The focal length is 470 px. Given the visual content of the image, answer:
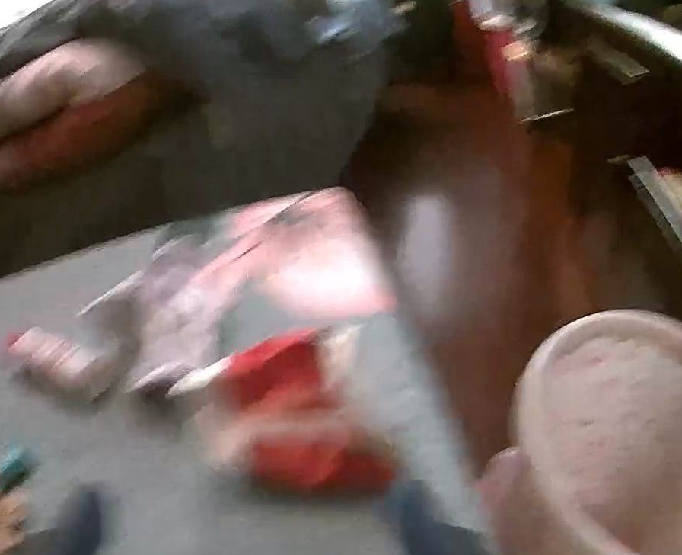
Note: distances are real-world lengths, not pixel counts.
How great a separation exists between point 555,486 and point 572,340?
13.3 centimetres

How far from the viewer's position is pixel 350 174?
1631 mm

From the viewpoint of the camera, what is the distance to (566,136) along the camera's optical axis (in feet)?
5.756

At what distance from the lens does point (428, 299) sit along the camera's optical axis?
1.078 meters

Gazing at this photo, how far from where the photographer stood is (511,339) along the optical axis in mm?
952

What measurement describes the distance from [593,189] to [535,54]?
2.733ft

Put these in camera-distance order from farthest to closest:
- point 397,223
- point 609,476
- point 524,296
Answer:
1. point 397,223
2. point 524,296
3. point 609,476

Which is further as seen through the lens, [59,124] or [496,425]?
[496,425]

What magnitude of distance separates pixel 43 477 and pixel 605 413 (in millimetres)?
457

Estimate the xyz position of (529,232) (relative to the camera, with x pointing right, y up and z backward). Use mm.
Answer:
(536, 144, -1254)

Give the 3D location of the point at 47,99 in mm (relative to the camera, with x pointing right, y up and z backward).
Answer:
(-340, 238, -465)

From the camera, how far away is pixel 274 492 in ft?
0.541

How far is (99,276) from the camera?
312mm

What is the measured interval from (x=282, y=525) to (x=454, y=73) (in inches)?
106.98

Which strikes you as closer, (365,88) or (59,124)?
(59,124)

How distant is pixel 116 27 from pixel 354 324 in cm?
45.8

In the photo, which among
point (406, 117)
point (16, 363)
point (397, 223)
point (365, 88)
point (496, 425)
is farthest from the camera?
point (406, 117)

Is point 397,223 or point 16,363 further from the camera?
point 397,223

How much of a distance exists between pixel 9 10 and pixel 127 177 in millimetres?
2788

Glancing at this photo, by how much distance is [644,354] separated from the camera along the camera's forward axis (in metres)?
0.341

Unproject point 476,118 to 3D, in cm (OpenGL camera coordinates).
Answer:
(62.9, 73.1, -199.2)

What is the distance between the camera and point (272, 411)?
0.535 ft

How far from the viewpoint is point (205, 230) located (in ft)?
1.114
